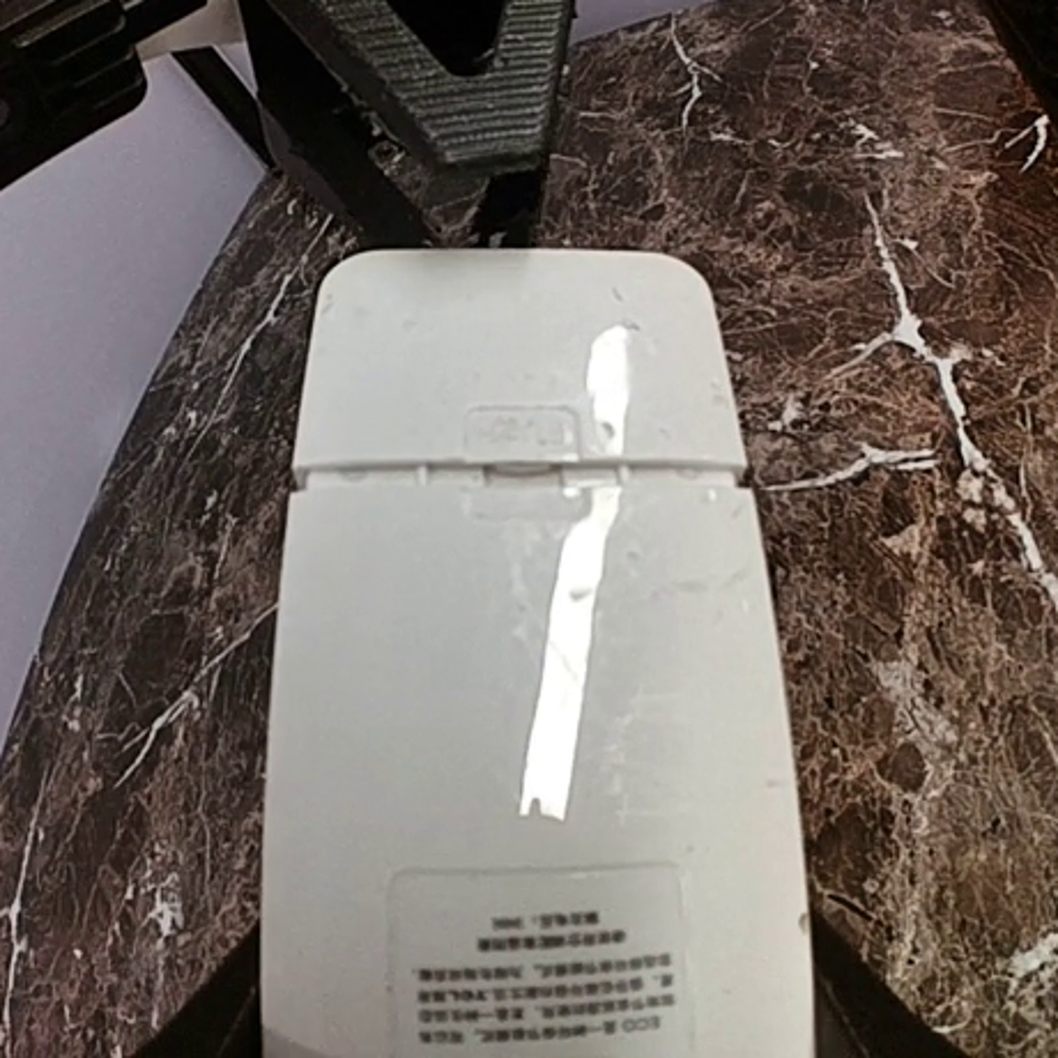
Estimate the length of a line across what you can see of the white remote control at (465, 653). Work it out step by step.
Real size ≈ 5.2 cm
Opposite edges: (274, 653), (778, 653)
Apparent size = 778 - 274 = 504 px
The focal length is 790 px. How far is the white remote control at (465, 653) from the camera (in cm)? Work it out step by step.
Depth = focal length * real size / apparent size = 790 * 5.2 / 504 = 8.2 cm
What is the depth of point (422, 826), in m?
0.070
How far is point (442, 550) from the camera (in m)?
0.083
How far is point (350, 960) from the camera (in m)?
0.064
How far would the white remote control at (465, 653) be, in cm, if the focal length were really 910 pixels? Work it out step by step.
Depth = focal length * real size / apparent size = 910 * 5.2 / 504 = 9.4 cm
